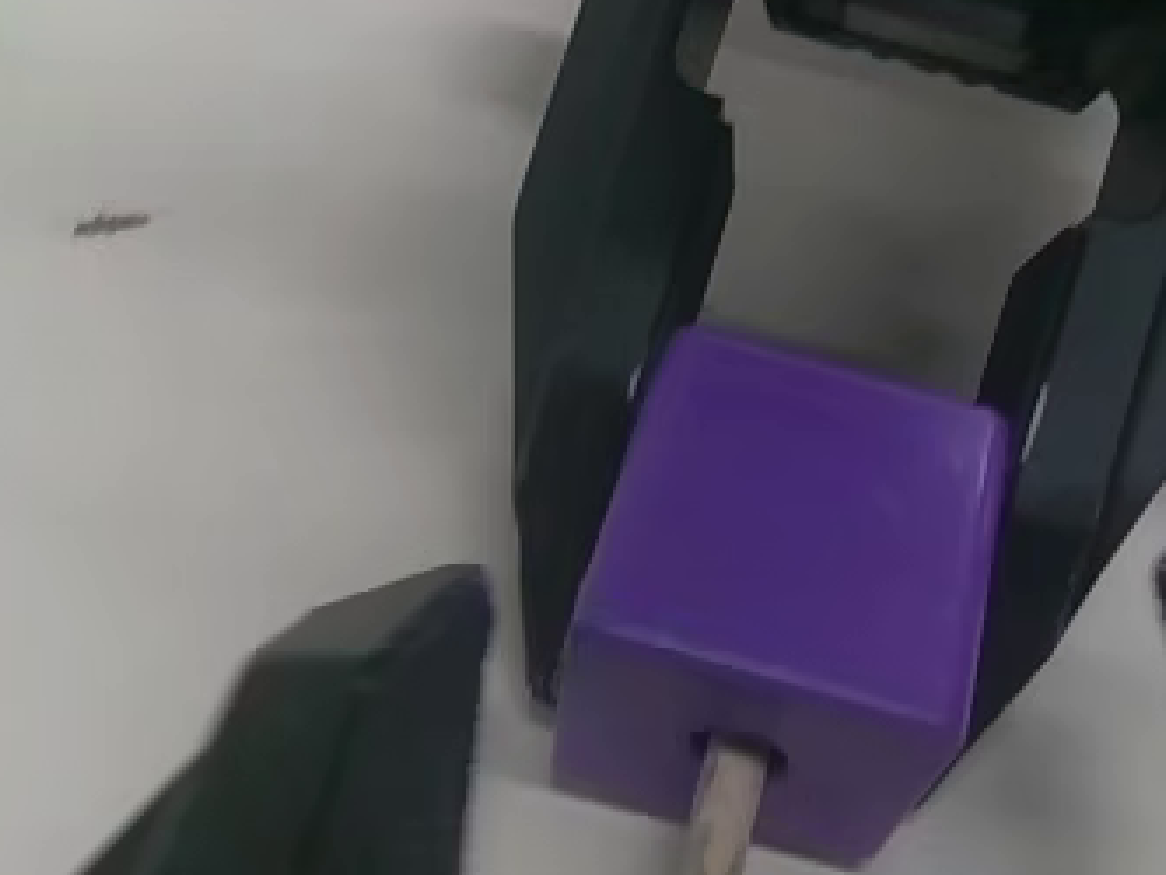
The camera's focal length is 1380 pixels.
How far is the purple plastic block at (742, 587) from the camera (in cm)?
9.6
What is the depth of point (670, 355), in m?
0.106
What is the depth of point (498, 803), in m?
0.112
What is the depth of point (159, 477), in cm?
12.5
